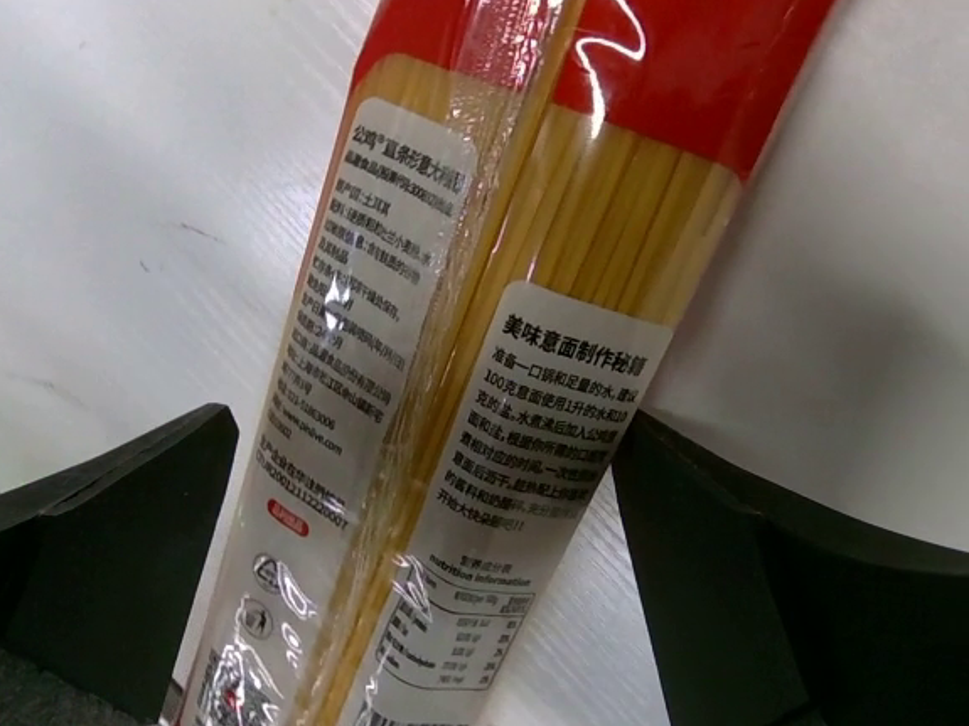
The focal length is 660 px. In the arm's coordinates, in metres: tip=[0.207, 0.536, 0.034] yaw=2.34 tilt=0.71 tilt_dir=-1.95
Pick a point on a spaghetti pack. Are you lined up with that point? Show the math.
Spaghetti pack: at (567, 105)
Spot straight below the gripper: (418, 422)
Error right in the picture: about 0.034 m
Error up in the picture: about 0.064 m
Picture right, in the arm's axes = (cos(yaw), sin(yaw)) = (cos(2.34), sin(2.34)) = (-0.696, 0.718)
Picture up, in the arm's axes = (-sin(yaw), cos(yaw)) = (-0.718, -0.696)
Move = error right * picture right + error up * picture up = 0.034 * (-0.696, 0.718) + 0.064 * (-0.718, -0.696) = (-0.070, -0.020) m
Target = tip + move = (0.207, 0.536) + (-0.070, -0.020) = (0.137, 0.516) m
Distance to move = sqrt((-0.070)^2 + (-0.020)^2) = 0.073 m
Lined up (within 0.02 m)? 0.073 >= 0.02, so no
